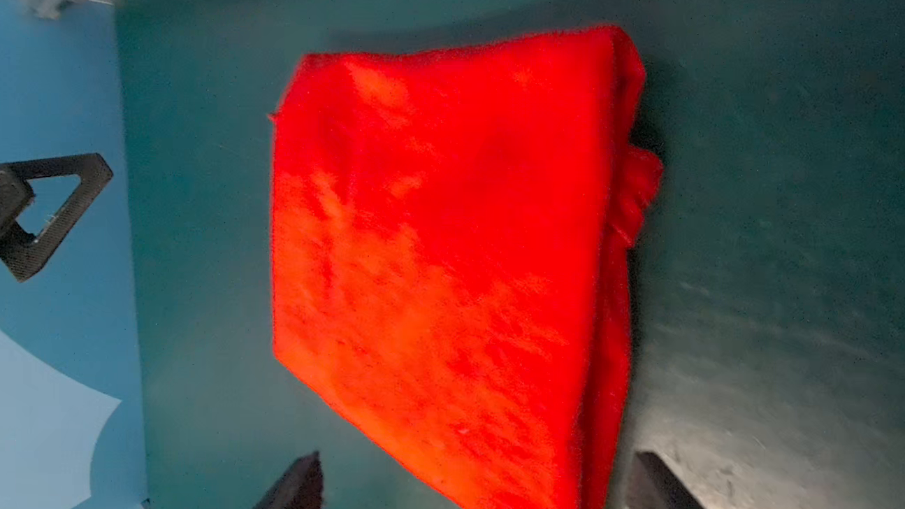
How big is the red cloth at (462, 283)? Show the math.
Physical span ≈ 18.9 cm
Opposite edges: (454, 501), (471, 47)
Apparent span = √((471 - 454)² + (501 - 47)²) = 454 px
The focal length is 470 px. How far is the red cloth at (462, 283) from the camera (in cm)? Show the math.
Depth = focal length · physical span / apparent span = 470 · 18.9 / 454 = 19.6 cm
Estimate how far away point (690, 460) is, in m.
0.18
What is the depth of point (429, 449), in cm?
22.2
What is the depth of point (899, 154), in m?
0.13
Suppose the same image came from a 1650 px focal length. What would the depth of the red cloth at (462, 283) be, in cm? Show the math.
Depth = focal length · physical span / apparent span = 1650 · 18.9 / 454 = 68.7 cm
